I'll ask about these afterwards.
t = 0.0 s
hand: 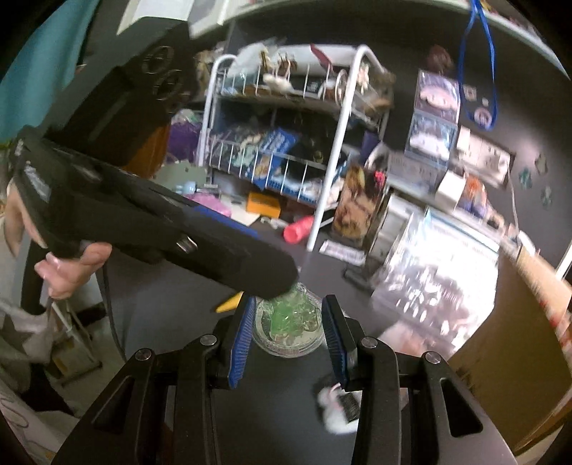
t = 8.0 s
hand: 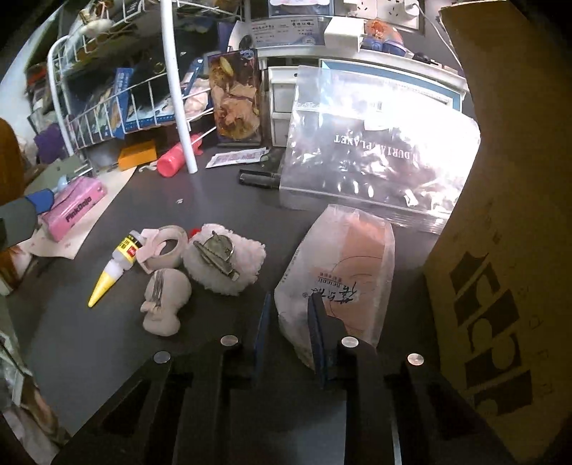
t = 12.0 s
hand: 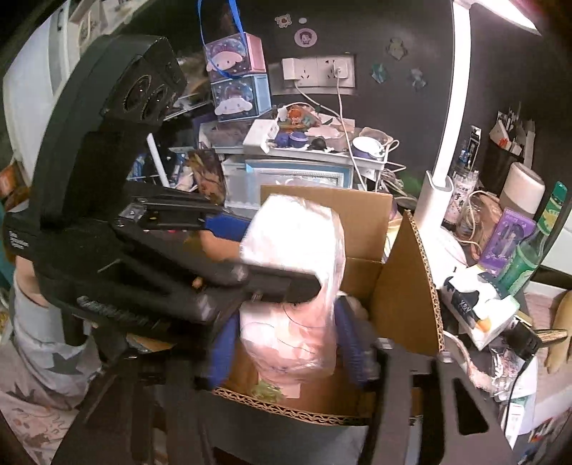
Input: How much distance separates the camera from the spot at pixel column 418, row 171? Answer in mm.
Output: 425 millimetres
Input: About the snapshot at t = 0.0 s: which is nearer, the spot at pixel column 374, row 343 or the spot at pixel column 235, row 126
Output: The spot at pixel column 374, row 343
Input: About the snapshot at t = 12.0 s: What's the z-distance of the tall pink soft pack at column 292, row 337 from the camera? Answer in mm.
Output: 108 millimetres
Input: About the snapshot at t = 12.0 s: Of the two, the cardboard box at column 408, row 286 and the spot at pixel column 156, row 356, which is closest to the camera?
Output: The spot at pixel column 156, row 356
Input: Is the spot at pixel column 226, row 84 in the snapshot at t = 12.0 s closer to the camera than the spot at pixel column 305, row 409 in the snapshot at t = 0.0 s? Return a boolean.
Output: False
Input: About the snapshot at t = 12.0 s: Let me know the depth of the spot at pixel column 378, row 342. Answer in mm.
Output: 81 millimetres
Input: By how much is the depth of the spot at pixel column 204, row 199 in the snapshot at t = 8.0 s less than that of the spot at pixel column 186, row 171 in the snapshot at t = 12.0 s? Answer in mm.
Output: 224 millimetres
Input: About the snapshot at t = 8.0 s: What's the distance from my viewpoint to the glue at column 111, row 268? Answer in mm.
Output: 137 millimetres
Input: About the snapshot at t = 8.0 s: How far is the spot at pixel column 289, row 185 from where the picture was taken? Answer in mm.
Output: 194 millimetres
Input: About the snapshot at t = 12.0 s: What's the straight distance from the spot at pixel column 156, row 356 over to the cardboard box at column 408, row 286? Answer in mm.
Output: 158 millimetres
